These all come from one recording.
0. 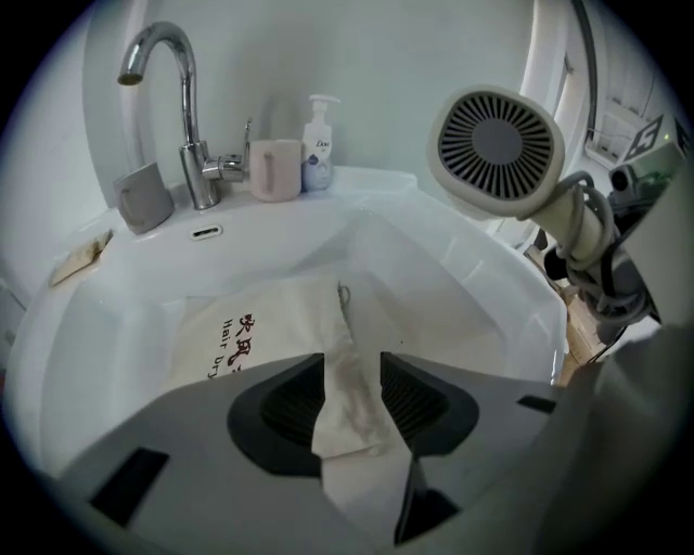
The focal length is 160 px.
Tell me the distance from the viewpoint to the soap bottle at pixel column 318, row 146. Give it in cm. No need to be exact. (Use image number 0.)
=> 23 cm
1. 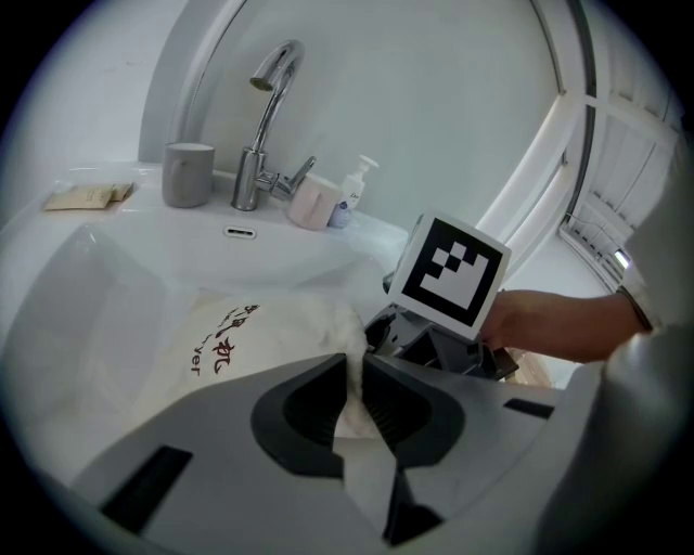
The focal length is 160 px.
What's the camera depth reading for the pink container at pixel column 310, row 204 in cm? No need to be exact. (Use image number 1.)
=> 27 cm
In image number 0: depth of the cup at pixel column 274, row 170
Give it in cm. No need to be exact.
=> 20 cm
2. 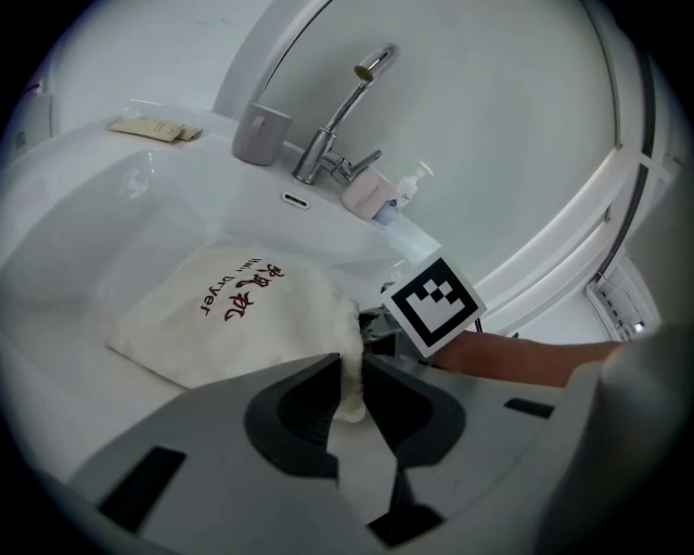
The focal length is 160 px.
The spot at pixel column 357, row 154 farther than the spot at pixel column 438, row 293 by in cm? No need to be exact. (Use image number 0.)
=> 16 cm
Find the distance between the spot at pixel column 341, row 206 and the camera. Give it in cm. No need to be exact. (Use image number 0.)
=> 29 cm
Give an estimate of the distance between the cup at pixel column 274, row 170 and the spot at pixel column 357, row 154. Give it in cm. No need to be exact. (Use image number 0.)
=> 28 cm
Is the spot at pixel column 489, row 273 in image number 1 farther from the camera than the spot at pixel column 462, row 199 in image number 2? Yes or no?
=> No
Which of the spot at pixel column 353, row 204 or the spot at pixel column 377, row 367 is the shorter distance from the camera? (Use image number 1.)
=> The spot at pixel column 377, row 367
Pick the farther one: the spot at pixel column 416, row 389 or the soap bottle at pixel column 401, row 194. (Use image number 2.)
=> The soap bottle at pixel column 401, row 194
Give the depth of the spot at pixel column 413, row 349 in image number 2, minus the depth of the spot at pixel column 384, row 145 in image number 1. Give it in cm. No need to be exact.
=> -30 cm
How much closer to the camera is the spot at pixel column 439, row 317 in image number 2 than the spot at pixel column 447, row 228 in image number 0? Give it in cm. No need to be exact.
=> 18 cm
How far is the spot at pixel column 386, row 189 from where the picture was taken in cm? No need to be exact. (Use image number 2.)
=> 29 cm
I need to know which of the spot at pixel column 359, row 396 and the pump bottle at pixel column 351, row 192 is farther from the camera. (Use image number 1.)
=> The pump bottle at pixel column 351, row 192
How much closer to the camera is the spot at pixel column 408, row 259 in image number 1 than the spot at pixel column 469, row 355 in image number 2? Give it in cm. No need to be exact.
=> 3 cm
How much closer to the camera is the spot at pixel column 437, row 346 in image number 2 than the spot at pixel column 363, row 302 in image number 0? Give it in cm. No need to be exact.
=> 17 cm
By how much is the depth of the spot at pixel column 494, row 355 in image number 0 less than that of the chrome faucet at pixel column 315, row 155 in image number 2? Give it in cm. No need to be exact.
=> 12 cm
